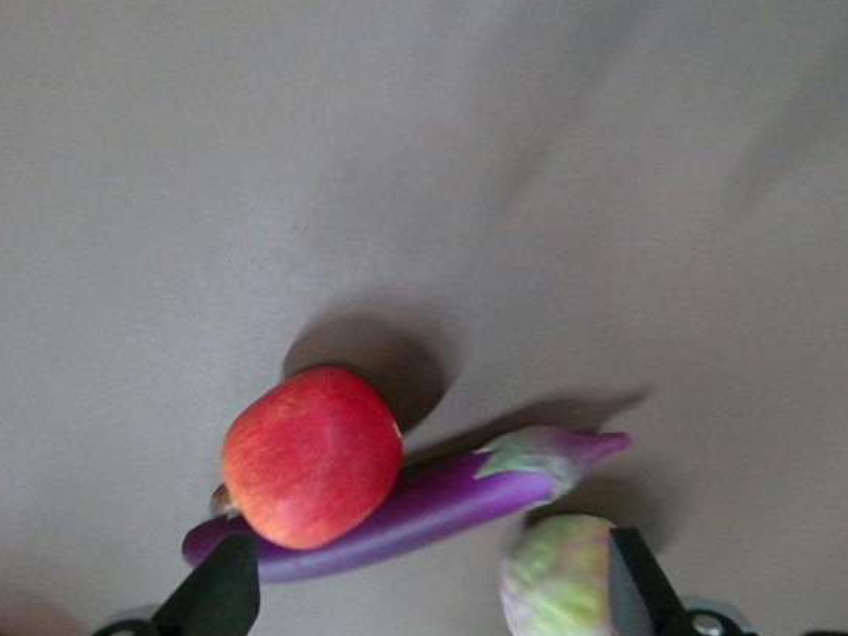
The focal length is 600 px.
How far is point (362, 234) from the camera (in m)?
0.252
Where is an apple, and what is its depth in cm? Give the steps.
Pixel: (310, 459)
Edge pixels: (242, 512), (384, 402)
Size in pixels = sqrt((384 - 242)**2 + (512 - 402)**2) = 180 px
True size ~ 7.0 cm
Depth = focal length * true size / size in pixels = 600 * 7.0 / 180 = 23.3 cm
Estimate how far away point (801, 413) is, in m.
0.278
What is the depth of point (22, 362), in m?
0.294
